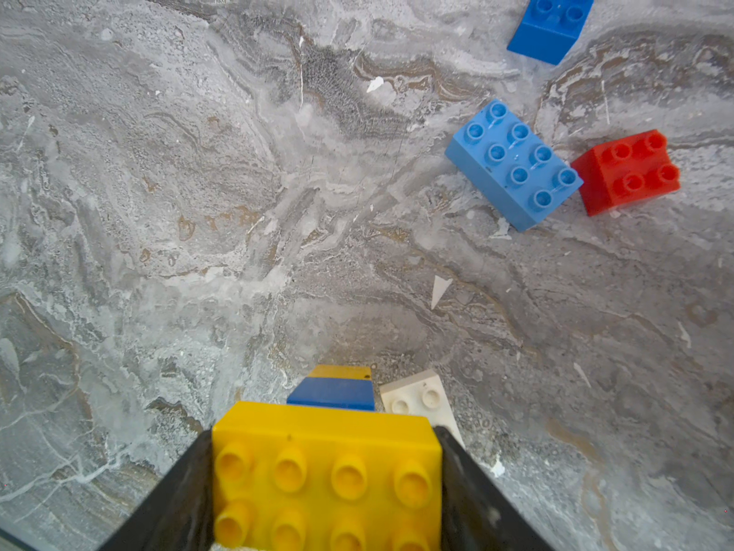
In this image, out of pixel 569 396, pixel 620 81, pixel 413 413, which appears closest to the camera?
pixel 413 413

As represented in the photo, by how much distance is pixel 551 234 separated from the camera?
0.196 m

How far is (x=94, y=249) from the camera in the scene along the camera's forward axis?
19.3 cm

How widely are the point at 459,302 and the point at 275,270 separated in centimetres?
11.4

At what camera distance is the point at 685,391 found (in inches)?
7.31

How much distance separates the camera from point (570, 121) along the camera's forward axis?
20.4cm

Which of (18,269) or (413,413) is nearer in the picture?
(413,413)

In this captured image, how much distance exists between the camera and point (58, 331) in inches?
7.32

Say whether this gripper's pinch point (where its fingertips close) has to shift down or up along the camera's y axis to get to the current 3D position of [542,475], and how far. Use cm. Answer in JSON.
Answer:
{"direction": "down", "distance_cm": 4.9}

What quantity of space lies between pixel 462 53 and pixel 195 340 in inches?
9.67

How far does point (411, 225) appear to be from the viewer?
196 mm

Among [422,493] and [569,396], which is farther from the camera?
[569,396]

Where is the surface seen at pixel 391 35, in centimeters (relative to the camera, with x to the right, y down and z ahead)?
(1.5, -15.2, 21.1)

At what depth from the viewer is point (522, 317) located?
7.47 inches

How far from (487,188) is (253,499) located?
18.1 centimetres

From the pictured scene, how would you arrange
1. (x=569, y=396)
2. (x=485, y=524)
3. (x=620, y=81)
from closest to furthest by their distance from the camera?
1. (x=485, y=524)
2. (x=569, y=396)
3. (x=620, y=81)

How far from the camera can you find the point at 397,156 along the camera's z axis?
0.660 feet

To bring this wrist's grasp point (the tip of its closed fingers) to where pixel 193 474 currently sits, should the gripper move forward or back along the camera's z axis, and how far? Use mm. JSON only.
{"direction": "back", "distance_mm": 23}

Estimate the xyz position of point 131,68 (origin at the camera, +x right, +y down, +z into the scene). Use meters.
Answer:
(-0.179, -0.147, 0.210)

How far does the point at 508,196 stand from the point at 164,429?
24.2cm

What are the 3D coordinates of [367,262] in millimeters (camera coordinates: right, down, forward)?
(-1, -8, 193)

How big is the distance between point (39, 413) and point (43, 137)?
0.626 feet

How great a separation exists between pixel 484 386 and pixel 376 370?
0.199 feet

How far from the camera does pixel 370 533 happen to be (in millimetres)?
77

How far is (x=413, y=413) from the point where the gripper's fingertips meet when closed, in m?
0.078

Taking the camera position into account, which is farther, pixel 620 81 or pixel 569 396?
pixel 620 81

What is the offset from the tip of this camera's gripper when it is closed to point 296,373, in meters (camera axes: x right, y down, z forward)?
(-0.031, 0.006, 0.089)
